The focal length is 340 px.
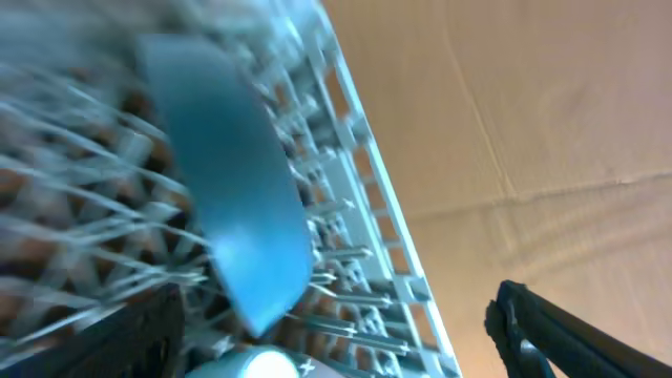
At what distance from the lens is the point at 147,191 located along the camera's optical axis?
0.989ft

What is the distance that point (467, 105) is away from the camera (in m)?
0.38

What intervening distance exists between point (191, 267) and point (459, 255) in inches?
12.86

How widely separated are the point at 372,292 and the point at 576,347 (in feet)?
1.14

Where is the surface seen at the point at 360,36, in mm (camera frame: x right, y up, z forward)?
(33, 181, 406)

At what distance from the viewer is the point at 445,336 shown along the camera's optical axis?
1.229ft

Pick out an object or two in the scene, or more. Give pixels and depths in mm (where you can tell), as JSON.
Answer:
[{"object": "small pale cup", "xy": [252, 361], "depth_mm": 232}, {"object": "blue plate", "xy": [227, 180]}]

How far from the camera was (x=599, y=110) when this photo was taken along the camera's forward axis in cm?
30.5

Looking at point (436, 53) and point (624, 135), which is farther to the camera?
point (436, 53)

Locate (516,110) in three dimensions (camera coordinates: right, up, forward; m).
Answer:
(0.189, 0.079, 0.349)

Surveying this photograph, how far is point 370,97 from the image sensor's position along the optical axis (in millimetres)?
429

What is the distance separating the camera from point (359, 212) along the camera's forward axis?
0.38 metres

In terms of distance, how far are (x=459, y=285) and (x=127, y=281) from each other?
0.39 m

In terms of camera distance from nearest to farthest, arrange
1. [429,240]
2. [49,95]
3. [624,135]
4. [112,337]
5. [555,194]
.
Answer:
[112,337], [49,95], [624,135], [555,194], [429,240]

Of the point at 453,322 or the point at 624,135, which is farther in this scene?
the point at 453,322

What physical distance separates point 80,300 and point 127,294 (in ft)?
0.10

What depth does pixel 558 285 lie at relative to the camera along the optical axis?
0.38 meters

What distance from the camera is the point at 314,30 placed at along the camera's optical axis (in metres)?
0.35
